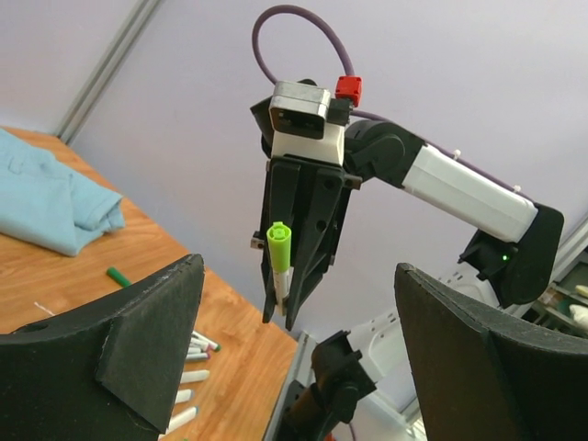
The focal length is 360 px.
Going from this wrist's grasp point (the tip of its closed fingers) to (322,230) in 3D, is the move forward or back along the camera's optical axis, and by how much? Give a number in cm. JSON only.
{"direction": "forward", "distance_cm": 13.3}

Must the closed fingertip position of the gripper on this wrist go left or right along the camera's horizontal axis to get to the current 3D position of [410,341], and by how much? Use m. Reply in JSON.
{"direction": "right", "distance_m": 0.040}

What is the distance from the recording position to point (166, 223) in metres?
0.837

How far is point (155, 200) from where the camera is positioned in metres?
0.838

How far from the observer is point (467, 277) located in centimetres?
46.0

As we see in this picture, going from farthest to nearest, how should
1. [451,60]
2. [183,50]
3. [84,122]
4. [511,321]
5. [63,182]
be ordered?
[84,122], [183,50], [451,60], [63,182], [511,321]

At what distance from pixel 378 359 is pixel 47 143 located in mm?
761

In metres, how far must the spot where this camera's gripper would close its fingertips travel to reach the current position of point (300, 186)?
0.146

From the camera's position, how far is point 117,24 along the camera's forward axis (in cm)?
77.0

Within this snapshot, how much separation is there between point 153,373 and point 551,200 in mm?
820

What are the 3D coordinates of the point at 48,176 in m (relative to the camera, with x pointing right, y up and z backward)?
(-0.397, 0.074, -0.560)

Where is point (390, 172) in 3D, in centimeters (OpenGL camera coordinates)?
(9.3, 5.3, -37.2)

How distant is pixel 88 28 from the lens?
720mm

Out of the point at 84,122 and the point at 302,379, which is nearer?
the point at 302,379

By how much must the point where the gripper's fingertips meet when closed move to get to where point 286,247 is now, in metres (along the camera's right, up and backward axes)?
(-0.006, 0.006, -0.041)

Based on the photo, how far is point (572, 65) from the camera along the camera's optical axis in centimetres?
67.5

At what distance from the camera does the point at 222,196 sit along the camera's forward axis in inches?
31.98

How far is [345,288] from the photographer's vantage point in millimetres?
799

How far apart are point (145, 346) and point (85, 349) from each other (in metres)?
0.028

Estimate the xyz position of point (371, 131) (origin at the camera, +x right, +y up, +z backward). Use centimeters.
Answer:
(7.2, 9.2, -35.8)

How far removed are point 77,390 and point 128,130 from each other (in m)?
0.883

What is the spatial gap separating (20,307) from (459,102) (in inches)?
30.76

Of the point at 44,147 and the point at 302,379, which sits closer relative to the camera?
the point at 302,379

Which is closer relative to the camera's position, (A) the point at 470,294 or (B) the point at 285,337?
(A) the point at 470,294

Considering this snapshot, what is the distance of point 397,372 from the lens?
77.5 centimetres

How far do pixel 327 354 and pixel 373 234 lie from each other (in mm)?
346

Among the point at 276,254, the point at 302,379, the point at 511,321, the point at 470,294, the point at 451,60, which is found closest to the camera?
the point at 511,321
